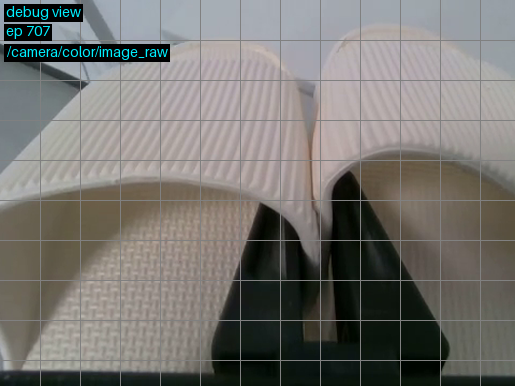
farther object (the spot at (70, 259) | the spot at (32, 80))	spot at (32, 80)
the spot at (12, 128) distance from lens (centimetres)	141
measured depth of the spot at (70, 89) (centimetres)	143
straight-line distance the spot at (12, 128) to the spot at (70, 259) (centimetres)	156
